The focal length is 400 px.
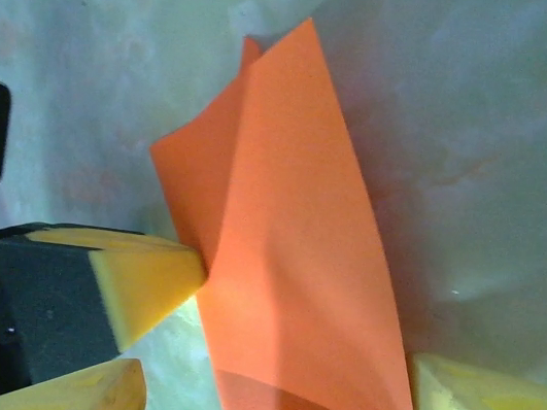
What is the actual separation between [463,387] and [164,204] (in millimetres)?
128

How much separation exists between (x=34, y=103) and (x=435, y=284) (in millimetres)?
254

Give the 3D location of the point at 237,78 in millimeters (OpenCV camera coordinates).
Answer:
(-11, -38, 122)

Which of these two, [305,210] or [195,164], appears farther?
[195,164]

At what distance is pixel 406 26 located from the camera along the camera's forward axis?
87mm

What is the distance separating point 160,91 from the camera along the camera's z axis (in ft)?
0.500

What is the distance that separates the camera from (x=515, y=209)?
0.260ft

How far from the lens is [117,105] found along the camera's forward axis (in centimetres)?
17.6

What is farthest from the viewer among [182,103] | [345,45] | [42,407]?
[182,103]

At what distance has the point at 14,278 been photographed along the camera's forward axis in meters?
0.127

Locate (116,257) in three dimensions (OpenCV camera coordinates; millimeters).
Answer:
(-51, 17, 129)

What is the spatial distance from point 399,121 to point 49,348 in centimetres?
12.7

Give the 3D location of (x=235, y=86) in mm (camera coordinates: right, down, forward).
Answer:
(-12, -36, 124)

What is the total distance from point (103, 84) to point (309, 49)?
11.7cm

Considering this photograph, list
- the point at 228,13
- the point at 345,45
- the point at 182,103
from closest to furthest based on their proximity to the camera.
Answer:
the point at 345,45 < the point at 228,13 < the point at 182,103

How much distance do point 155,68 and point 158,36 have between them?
0.037 feet

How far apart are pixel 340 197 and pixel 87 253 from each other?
3.21 inches

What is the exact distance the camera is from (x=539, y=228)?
0.253 feet

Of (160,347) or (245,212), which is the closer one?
(245,212)

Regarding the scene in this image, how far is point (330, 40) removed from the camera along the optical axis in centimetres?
10.0

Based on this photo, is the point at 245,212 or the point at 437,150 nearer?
the point at 437,150

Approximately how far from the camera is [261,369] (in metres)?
0.137

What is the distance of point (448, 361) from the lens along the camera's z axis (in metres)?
0.083
